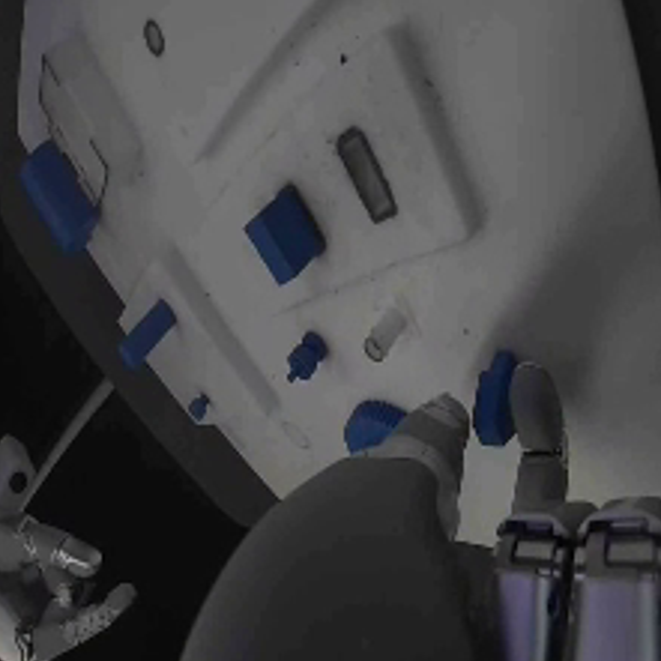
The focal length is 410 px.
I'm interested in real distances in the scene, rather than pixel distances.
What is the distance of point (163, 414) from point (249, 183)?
423mm

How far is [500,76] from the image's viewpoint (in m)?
0.090

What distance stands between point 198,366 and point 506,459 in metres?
0.214

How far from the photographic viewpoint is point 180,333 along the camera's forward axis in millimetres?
274

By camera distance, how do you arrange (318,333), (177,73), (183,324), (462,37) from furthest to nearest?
(183,324) → (318,333) → (177,73) → (462,37)

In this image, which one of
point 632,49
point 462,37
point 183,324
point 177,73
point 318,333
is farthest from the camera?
point 183,324

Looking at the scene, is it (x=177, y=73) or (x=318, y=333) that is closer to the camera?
(x=177, y=73)

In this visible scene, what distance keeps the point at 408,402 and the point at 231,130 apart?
117 mm

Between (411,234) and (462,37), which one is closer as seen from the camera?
(462,37)

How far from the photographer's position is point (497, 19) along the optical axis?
0.084 meters

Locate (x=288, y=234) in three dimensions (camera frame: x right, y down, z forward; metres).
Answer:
(-0.015, -0.026, 0.142)

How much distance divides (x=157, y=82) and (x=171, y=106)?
0.036 feet

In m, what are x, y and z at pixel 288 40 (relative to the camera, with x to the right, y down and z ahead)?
(-0.016, -0.068, 0.115)

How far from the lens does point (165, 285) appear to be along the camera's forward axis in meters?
0.248

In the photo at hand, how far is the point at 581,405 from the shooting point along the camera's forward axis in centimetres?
11.6

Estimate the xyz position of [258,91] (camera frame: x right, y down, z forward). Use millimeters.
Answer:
(-27, -66, 139)

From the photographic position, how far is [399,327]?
0.154 m

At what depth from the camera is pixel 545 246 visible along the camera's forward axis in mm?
102

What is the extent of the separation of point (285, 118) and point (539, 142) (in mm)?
78

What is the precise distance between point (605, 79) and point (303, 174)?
3.64 inches

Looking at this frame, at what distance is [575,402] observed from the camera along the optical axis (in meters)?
0.117

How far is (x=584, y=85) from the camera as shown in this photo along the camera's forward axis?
77 millimetres

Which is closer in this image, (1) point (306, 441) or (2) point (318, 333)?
(2) point (318, 333)
